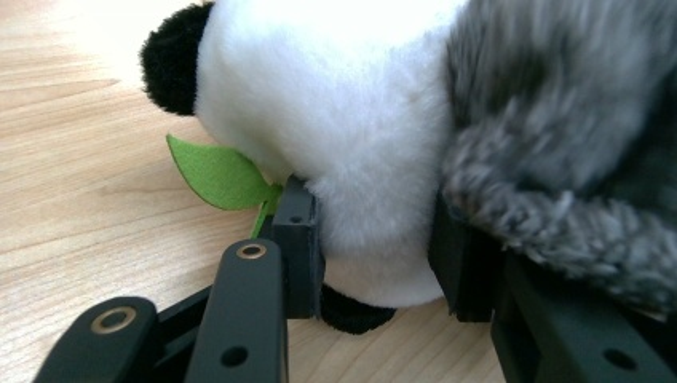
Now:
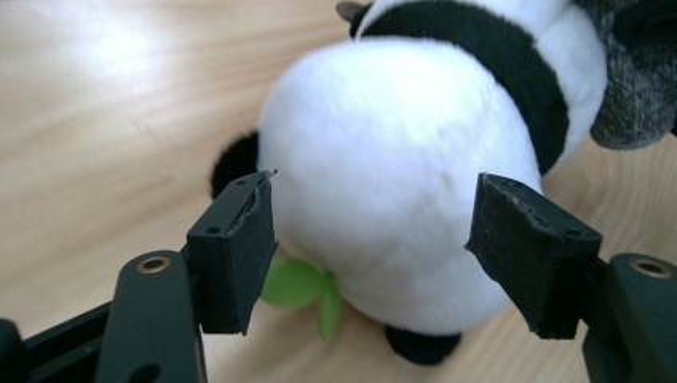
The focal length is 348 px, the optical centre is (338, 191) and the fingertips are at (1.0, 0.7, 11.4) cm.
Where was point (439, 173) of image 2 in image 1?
[410, 83]
